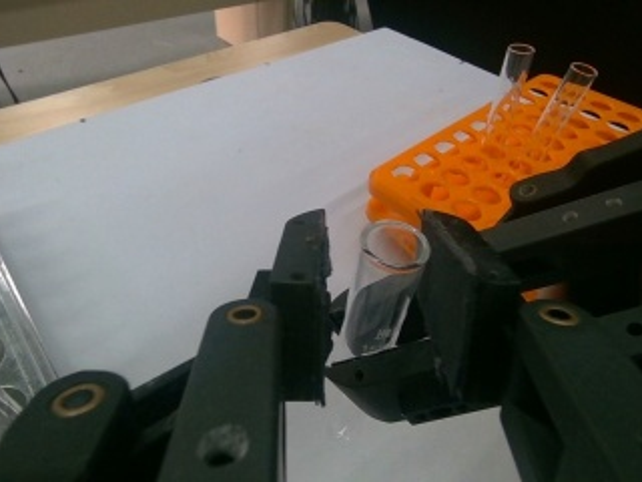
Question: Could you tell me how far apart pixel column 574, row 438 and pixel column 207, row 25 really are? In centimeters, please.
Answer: 261.6 cm

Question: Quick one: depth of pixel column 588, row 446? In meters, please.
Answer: 0.048 m

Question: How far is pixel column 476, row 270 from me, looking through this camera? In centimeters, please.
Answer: 7.5 cm

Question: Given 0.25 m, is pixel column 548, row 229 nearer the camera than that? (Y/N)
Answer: Y

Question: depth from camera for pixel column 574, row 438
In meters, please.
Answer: 0.051 m

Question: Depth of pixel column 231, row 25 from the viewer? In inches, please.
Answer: 79.9 in

